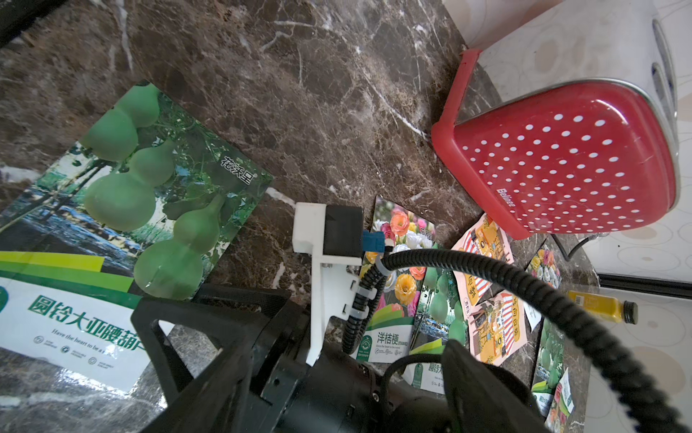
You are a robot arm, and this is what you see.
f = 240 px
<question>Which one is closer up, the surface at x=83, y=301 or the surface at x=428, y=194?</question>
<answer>The surface at x=83, y=301 is closest.</answer>
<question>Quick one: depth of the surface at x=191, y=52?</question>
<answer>Looks like 20.0 cm.</answer>
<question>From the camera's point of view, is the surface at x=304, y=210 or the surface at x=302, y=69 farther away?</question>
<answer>I'd go with the surface at x=302, y=69.</answer>
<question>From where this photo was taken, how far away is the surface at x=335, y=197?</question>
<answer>26.5 cm or so.</answer>
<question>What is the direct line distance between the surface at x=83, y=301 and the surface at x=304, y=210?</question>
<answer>Just about 15.5 cm.</answer>
